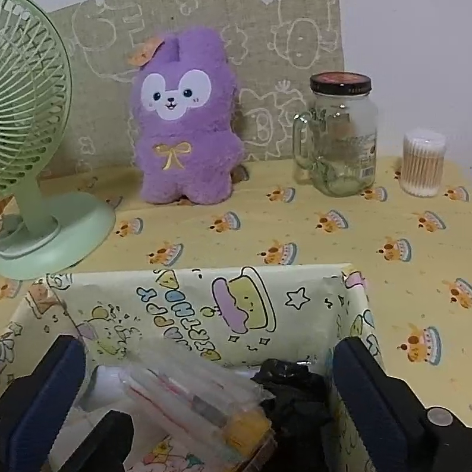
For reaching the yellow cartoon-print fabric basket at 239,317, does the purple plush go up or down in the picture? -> down
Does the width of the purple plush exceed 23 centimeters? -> No.
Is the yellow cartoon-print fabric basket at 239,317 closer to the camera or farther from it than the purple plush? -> closer
